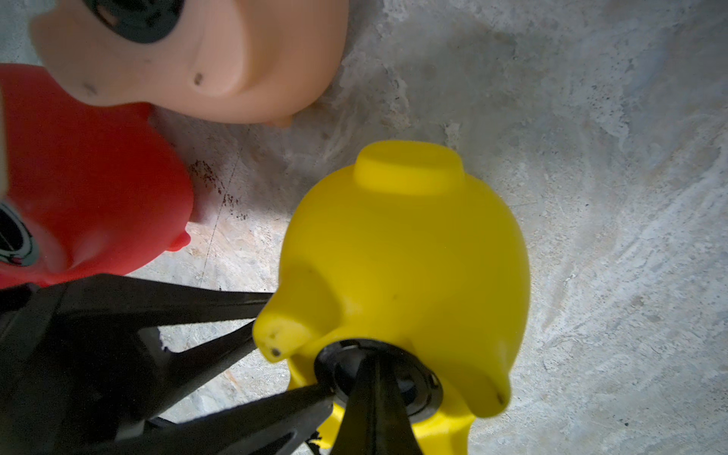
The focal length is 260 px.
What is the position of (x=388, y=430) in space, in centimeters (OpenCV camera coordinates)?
(0.4, 4.6, 6.1)

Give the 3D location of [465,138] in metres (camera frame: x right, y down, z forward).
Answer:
(0.054, -0.045, 0.144)

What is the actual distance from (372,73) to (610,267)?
0.169 metres

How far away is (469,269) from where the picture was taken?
0.242 feet

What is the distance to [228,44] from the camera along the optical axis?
7.1 centimetres

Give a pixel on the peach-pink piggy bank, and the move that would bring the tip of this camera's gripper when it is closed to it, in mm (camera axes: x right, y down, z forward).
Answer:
(220, 59), offset (-43, -94, -23)

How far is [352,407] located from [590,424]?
0.659 ft

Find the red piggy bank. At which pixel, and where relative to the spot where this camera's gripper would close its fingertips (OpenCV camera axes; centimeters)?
(86, 189), offset (-14.1, -6.7, 3.1)

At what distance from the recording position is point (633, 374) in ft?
0.514

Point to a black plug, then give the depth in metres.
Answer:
[419,389], 0.085 metres

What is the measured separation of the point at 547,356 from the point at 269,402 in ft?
0.561

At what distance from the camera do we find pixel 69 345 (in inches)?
3.76

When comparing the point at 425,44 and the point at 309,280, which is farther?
the point at 425,44

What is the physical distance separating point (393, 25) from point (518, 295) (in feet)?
0.452

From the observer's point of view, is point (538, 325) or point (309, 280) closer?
point (309, 280)

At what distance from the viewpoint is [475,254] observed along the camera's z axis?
7.5 centimetres

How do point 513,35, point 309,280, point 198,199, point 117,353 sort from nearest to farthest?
point 309,280 < point 117,353 < point 513,35 < point 198,199

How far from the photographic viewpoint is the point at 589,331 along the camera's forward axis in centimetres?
15.6

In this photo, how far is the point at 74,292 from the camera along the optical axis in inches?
3.62

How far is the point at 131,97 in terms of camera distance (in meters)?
0.087
